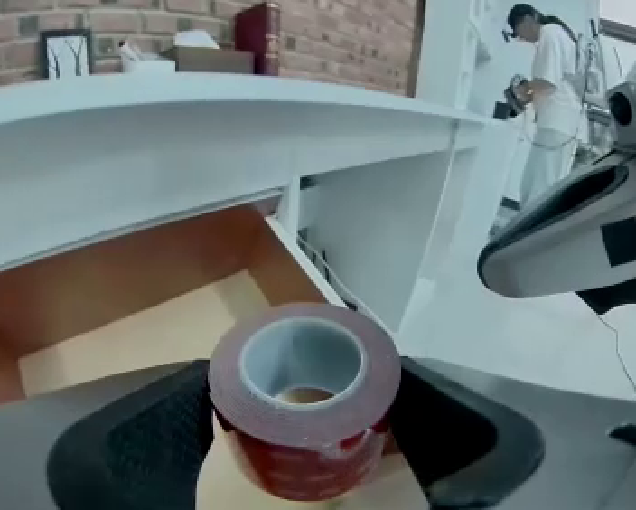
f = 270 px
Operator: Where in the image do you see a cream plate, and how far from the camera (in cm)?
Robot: no cream plate visible
Operator: Please report the distance between the lens and the roll. Use cm. Leave out the unit.
Robot: 7.1
